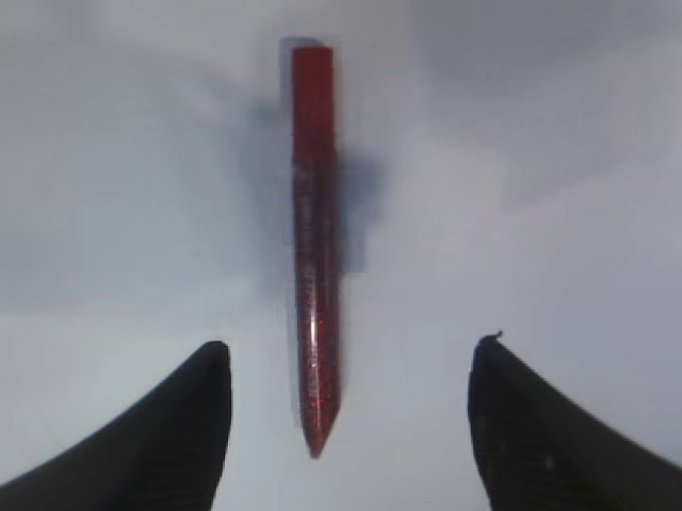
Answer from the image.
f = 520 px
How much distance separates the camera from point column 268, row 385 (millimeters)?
180 millimeters

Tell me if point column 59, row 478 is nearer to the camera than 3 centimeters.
No

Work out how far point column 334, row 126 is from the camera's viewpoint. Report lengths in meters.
0.150 meters

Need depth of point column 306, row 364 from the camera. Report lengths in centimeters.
16.8 centimeters

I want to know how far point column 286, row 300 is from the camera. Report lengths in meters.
0.172 meters

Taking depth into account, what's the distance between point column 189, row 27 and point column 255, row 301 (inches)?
3.3 inches

